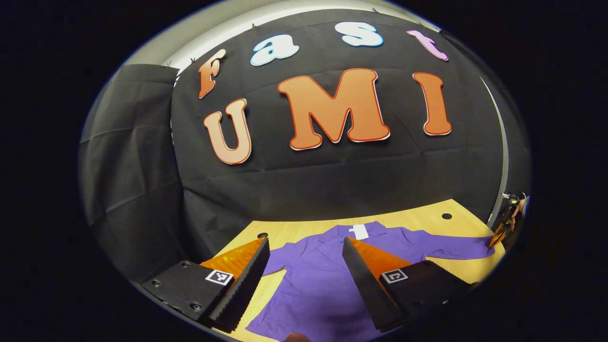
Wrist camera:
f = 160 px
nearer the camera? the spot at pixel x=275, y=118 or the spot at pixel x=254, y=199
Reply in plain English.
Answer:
It looks like the spot at pixel x=275, y=118 is nearer.
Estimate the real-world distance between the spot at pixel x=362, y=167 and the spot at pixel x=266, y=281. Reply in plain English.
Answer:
Roughly 62 cm.
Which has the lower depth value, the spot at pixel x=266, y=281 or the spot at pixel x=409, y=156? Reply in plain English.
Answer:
It's the spot at pixel x=266, y=281.
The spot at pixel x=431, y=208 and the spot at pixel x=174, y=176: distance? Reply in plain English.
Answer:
About 153 cm, straight-line.
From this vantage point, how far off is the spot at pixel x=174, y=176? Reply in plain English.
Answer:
Looks like 75 cm.
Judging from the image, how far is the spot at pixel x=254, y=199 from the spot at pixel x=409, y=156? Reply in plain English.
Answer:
Close to 78 cm.
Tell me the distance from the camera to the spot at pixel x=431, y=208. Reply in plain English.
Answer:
About 54 cm.
